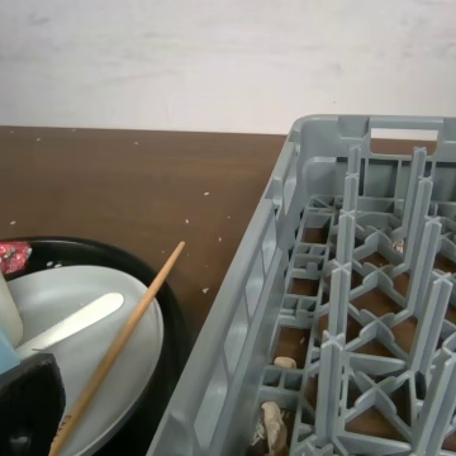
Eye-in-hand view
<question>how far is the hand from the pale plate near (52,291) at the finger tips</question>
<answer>31.4 centimetres from the fingertips.</answer>
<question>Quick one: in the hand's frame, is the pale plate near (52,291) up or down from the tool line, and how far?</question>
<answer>The gripper should go 12.7 centimetres down.</answer>
